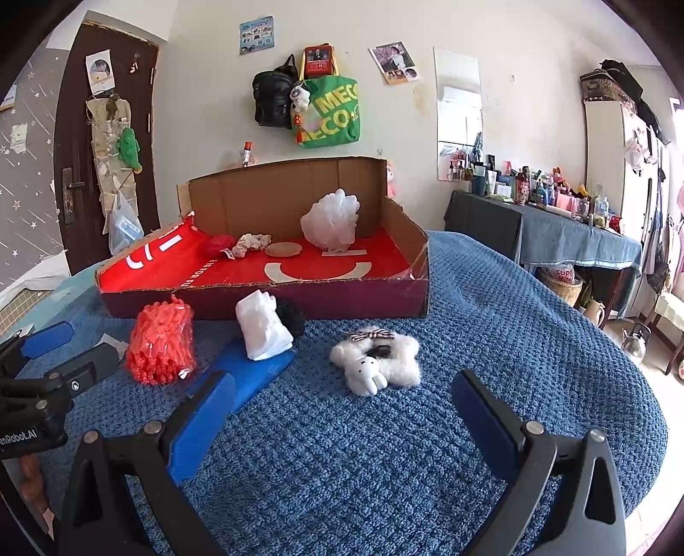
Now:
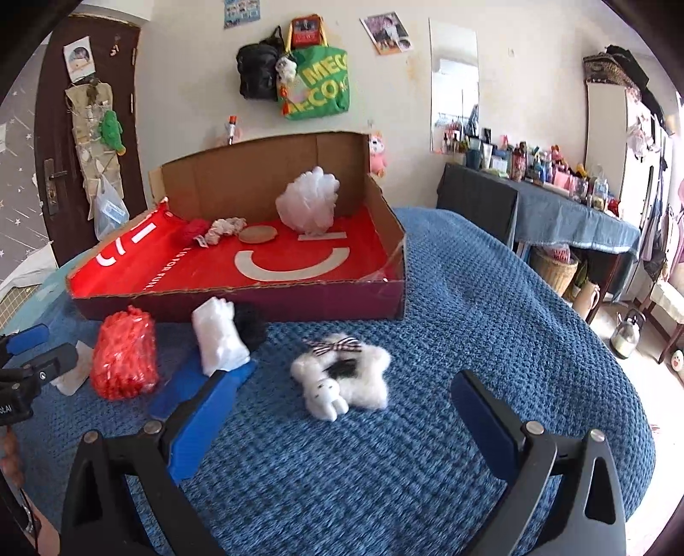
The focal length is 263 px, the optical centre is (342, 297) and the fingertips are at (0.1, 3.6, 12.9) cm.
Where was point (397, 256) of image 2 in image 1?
[422, 257]
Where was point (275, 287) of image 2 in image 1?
[316, 282]
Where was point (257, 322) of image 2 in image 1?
[299, 314]
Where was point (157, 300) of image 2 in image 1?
[195, 295]
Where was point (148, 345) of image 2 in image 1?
[187, 334]
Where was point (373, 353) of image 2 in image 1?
[404, 340]
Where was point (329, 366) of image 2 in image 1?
[366, 351]
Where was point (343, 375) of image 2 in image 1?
[380, 357]
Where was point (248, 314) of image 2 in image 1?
[287, 308]
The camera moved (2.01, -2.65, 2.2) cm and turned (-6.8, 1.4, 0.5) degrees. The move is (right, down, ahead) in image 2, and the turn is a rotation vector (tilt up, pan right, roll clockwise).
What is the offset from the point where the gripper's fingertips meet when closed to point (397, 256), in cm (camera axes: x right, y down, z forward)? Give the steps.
In image 1: (422, 257)
Lens distortion: small
Corrected for the turn = (422, 257) rotated by (6.8, -1.4, -0.5) degrees = (416, 224)
Disparity in y = 224 - 256 = -32 px
Pixels from centre = 224 - 297 = -73 px
Depth = (focal length × move down - pixels from centre × move ahead) / disparity = (263 × (-2.65) - (-73) × 2.2) / (-32) = (-696.95 - (-160.6)) / (-32) = -536.35 / (-32) = 16.8 cm
Right of the camera = (x - centre x) × depth / focal length = (397 - 342) × 16.8 / 263 = 3.5 cm
Down from the camera = (y - centre y) × depth / focal length = (256 - 297) × 16.8 / 263 = -2.6 cm
Offset = (right, down, depth) - fingertips = (3.5, -2.6, 16.8) - (0.1, 3.6, 12.9) = (3.4, -6.2, 3.9) cm
Between the fingers? no
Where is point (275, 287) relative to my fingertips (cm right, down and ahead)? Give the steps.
In image 1: (316, 282)
Lens distortion: small
Corrected for the turn = (316, 282) rotated by (6.8, -1.4, -0.5) degrees = (309, 250)
Disparity in y = 250 - 287 = -37 px
Pixels from centre = 250 - 297 = -47 px
Depth = (focal length × move down - pixels from centre × move ahead) / disparity = (263 × (-2.65) - (-47) × 2.2) / (-37) = (-696.95 - (-103.4)) / (-37) = -593.55 / (-37) = 16.0 cm
Right of the camera = (x - centre x) × depth / focal length = (275 - 342) × 16.0 / 263 = -4.1 cm
Down from the camera = (y - centre y) × depth / focal length = (287 - 297) × 16.0 / 263 = -0.6 cm
Offset = (right, down, depth) - fingertips = (-4.1, -0.6, 16.0) - (0.1, 3.6, 12.9) = (-4.2, -4.2, 3.1) cm
Between the fingers? no
